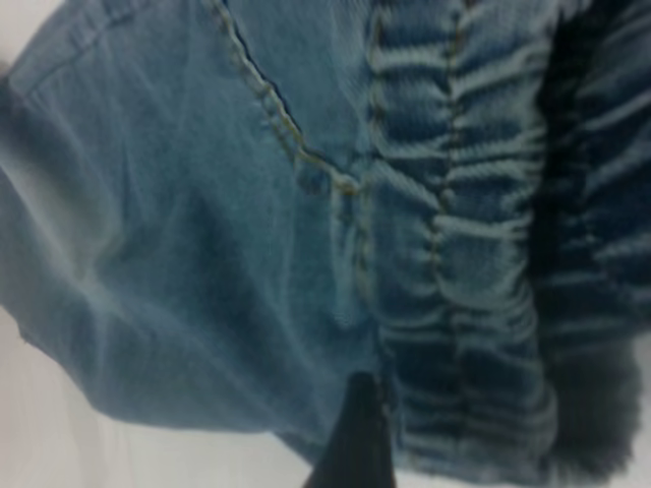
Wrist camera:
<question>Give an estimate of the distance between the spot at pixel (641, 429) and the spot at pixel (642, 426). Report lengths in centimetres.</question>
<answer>~0.1 centimetres</answer>
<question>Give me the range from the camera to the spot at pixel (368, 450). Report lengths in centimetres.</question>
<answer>~9.5 centimetres</answer>
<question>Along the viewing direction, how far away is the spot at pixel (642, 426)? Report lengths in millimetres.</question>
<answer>~169 millimetres</answer>
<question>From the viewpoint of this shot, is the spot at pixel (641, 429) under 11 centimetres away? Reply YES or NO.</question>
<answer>NO</answer>
